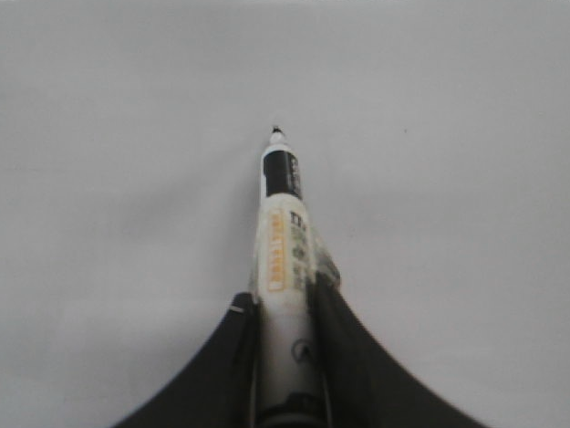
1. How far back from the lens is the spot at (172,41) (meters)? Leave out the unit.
0.19
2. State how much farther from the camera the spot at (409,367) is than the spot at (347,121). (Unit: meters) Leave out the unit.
0.06
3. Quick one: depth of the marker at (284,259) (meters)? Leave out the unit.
0.12
